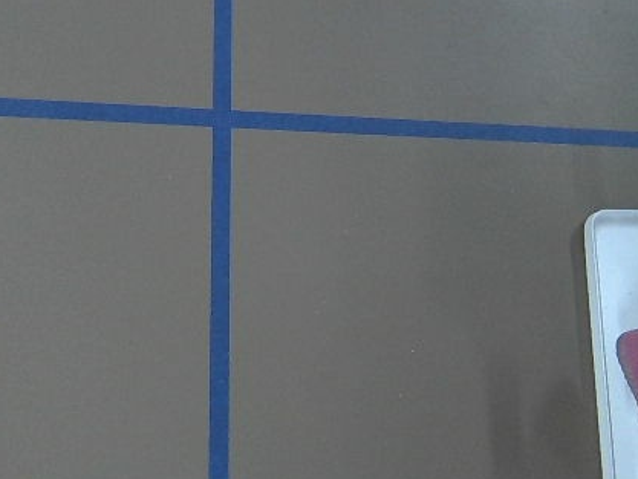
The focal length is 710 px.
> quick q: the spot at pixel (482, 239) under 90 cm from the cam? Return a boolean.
True
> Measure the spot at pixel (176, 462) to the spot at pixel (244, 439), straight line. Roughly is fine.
4 cm
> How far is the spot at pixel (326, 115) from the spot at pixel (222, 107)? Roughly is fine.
6 cm or so.
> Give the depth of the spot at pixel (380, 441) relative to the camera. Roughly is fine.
37 cm.
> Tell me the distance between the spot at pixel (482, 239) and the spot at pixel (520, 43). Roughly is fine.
Somewhere around 12 cm.
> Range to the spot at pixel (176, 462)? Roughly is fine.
Roughly 35 cm.
